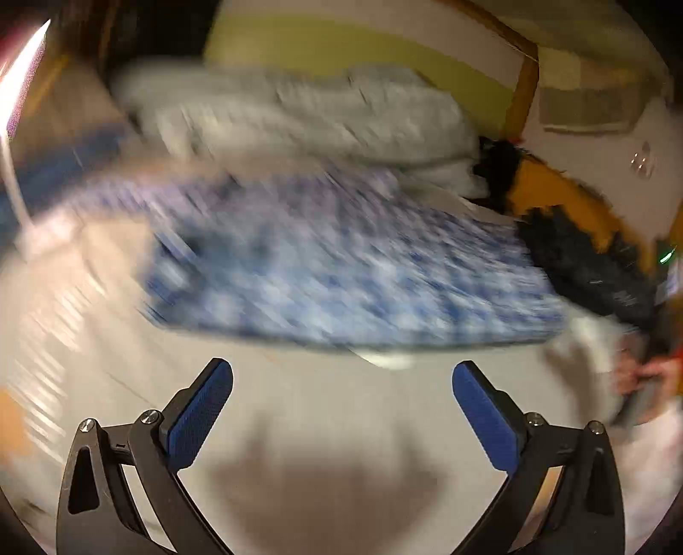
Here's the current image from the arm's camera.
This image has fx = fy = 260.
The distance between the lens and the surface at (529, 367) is 0.268 m.
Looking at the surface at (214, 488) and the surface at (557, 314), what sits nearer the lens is the surface at (214, 488).
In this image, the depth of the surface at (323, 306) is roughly 0.285 m.
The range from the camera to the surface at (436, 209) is 0.613 m.
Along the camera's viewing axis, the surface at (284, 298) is 0.283 m out.
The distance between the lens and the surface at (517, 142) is 1.017 m.
